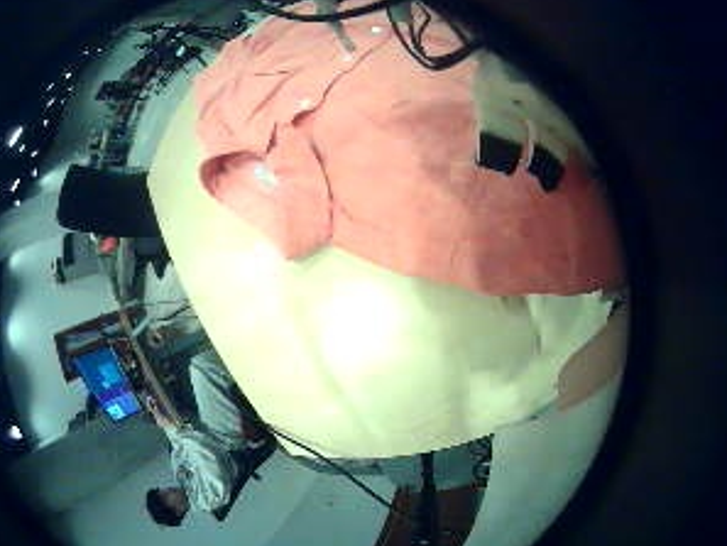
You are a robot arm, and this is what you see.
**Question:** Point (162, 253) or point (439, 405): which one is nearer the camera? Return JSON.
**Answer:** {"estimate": "point (439, 405)"}

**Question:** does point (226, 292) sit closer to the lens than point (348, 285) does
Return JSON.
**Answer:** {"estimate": false}

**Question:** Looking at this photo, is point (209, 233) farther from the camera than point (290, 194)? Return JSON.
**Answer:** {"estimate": true}

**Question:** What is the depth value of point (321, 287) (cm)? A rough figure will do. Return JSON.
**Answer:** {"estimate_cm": 17}

